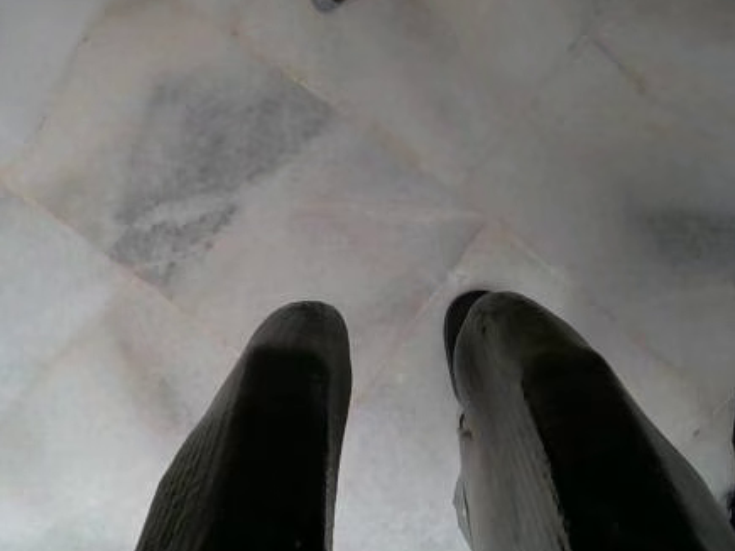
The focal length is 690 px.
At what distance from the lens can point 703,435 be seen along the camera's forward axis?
2.074 feet

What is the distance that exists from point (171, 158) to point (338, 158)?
0.543 ft

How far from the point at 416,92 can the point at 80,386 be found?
0.439 meters

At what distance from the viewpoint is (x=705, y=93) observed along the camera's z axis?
2.101 feet

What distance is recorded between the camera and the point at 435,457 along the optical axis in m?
0.649

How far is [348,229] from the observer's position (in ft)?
2.172

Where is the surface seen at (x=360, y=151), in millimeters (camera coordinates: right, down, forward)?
(-7, -119, 662)

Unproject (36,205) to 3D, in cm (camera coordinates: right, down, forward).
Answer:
(-33.4, -7.1, 68.8)

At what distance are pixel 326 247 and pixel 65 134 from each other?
0.948 feet

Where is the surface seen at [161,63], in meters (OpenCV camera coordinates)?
(-0.204, -0.210, 0.677)

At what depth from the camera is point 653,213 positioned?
642 millimetres

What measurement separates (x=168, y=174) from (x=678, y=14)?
505 millimetres

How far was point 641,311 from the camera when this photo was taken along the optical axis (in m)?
0.640

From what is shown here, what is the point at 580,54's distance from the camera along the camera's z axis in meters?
0.648

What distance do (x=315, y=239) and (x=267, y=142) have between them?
105mm

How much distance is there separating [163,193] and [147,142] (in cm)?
5.3

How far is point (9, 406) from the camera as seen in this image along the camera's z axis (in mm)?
689

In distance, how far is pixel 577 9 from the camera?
0.648 m
